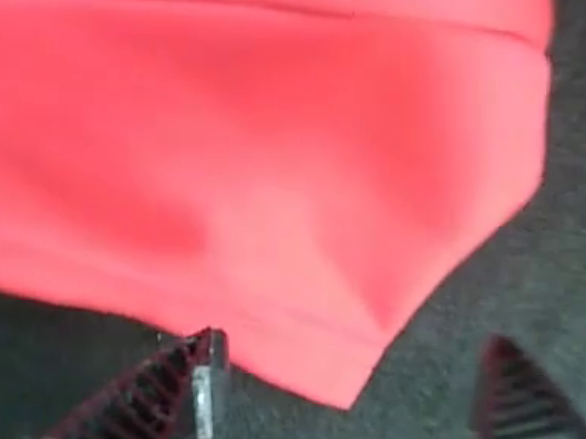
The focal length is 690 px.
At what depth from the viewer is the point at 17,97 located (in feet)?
0.494

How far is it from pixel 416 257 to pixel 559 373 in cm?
5.5

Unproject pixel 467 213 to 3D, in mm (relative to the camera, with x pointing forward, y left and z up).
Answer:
(162, -41, 1)

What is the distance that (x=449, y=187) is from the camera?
16.0 centimetres

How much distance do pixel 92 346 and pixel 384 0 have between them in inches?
4.38

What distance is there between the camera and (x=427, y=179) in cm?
15.9

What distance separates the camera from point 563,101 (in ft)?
0.522

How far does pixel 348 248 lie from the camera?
0.160m

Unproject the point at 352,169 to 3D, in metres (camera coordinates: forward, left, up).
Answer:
(0.158, -0.014, 0.011)

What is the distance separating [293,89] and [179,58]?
0.026m

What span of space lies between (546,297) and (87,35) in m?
0.125

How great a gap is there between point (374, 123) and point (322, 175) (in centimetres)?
1.6

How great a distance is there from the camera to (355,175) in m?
0.158

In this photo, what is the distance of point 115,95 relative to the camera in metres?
0.151

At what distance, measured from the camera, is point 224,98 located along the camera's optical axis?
0.501 ft

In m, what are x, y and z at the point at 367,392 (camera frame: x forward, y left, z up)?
(0.184, -0.020, -0.047)

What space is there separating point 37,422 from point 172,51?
0.108 m

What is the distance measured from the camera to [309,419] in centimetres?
18.7
